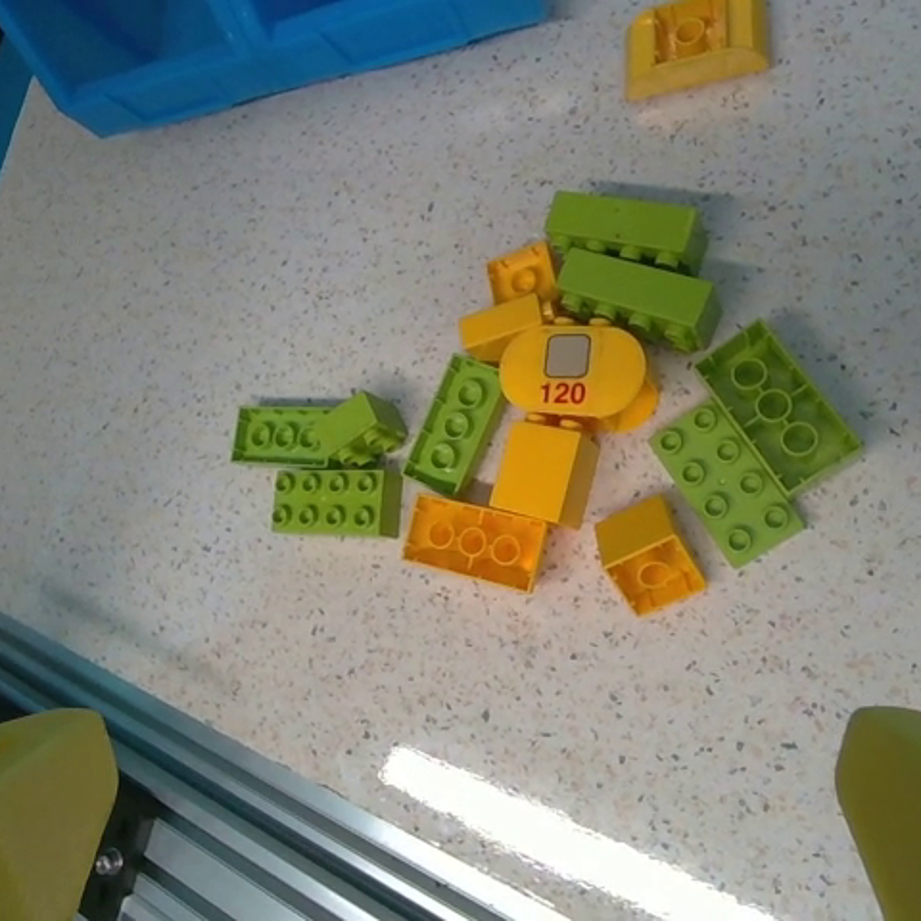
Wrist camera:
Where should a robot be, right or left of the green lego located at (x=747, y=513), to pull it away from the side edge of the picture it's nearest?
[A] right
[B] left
[B]
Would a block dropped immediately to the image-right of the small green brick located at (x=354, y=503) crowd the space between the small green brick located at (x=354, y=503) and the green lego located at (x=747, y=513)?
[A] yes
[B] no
[A]
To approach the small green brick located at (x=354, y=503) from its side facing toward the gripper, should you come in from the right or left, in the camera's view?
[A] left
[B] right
[B]
